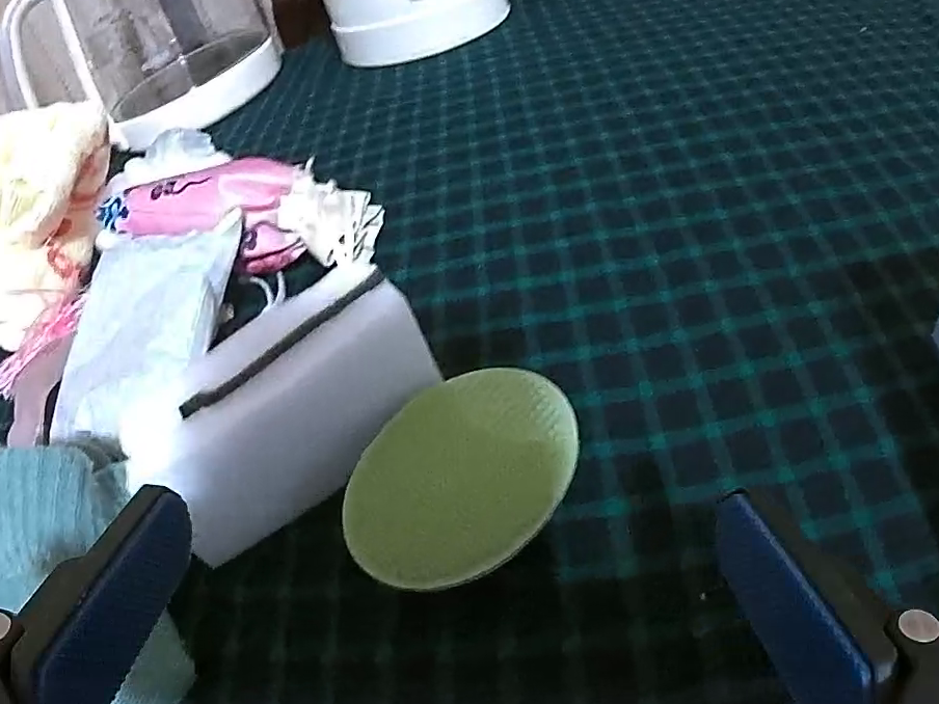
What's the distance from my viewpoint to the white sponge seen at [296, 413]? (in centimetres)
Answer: 15
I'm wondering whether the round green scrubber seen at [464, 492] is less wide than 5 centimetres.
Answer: no
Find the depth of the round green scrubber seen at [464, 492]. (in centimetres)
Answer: 14
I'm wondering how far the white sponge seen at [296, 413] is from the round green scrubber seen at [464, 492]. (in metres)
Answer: 0.05
